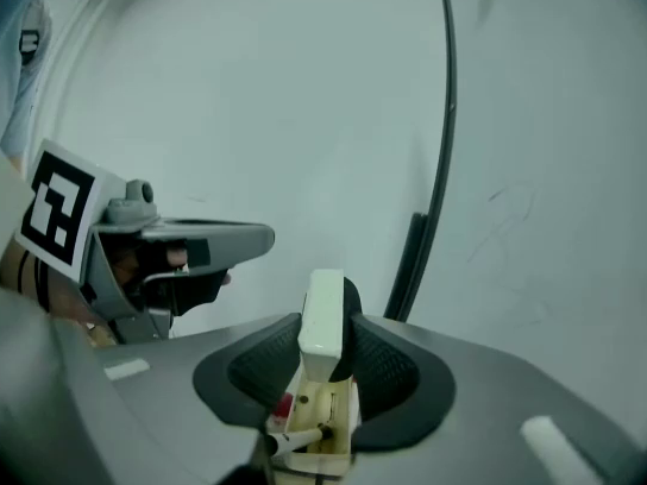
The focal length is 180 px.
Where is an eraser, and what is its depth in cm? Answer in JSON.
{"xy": [324, 304], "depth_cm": 10.7}
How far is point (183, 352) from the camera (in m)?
0.05
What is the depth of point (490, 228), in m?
0.09
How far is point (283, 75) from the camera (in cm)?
50.6
